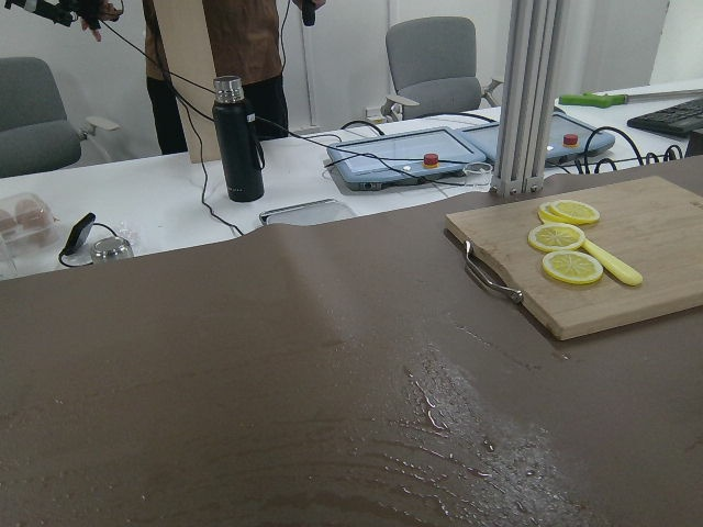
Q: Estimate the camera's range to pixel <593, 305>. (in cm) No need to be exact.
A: Roughly 48 centimeters
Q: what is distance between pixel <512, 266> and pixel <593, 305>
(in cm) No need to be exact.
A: Roughly 9 centimeters
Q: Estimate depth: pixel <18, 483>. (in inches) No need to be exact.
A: Roughly 14 inches
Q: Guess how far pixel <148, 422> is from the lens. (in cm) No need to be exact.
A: Roughly 41 centimeters
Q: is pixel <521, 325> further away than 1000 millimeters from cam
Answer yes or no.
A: No
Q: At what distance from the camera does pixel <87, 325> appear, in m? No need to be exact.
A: Roughly 0.52 meters
